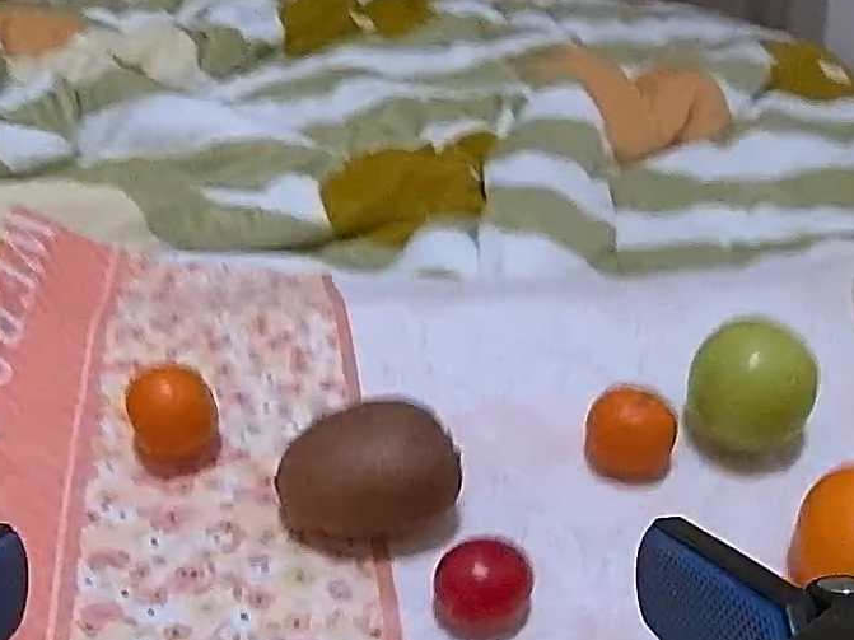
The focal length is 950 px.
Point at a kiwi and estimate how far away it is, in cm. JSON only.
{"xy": [369, 470], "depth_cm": 31.6}
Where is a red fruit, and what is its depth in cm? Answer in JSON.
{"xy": [480, 587], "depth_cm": 29.1}
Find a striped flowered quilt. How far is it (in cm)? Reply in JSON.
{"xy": [129, 90], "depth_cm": 96.3}
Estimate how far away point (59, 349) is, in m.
0.415
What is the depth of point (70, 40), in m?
1.079
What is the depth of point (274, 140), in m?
0.920
